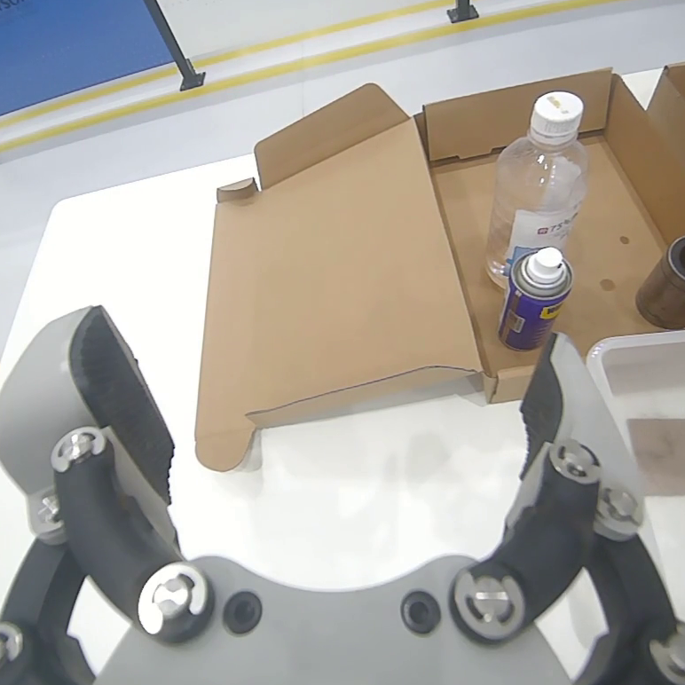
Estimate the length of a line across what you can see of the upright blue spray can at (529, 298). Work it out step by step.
True span ≈ 4.0 cm
Endpoints: (506, 294), (562, 304)
Span in pixels = sqrt((562 - 506)^2 + (304 - 294)^2) = 57 px
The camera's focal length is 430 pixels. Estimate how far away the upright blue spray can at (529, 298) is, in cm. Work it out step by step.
Distance = focal length * true span / span in pixels = 430 * 4.0 / 57 = 30.2 cm
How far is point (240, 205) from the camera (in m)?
0.542
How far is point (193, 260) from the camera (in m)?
0.521
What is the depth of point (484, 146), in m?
0.491
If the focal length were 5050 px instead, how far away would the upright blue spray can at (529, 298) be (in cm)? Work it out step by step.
Distance = focal length * true span / span in pixels = 5050 * 4.0 / 57 = 354.4 cm
